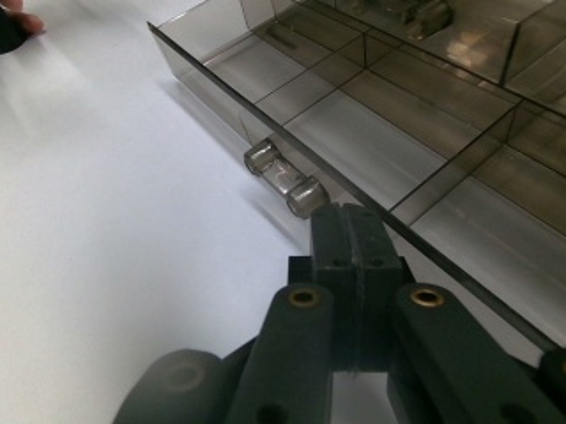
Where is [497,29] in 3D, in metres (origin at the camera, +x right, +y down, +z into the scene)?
(0.054, -0.046, 0.092)

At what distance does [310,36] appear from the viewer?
19.8 cm

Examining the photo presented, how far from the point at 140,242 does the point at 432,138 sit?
0.389 ft

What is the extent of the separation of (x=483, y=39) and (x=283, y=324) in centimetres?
9.0

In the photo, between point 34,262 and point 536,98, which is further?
point 34,262

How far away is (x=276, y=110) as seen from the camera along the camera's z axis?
177mm

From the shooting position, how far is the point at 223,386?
0.180 ft

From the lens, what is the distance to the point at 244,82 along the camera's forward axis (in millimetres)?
195

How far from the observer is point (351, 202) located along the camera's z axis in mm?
104

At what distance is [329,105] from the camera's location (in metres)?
0.17

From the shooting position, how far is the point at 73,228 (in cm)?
16.3

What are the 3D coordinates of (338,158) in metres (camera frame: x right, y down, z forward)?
(0.022, -0.021, 0.152)

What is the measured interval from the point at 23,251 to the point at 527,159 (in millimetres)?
196

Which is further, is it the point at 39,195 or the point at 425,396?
the point at 39,195

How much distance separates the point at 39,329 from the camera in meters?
0.14

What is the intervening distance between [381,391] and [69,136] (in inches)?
7.48

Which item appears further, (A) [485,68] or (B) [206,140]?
(B) [206,140]

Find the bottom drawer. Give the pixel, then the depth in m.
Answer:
[427, 133], 0.146 m
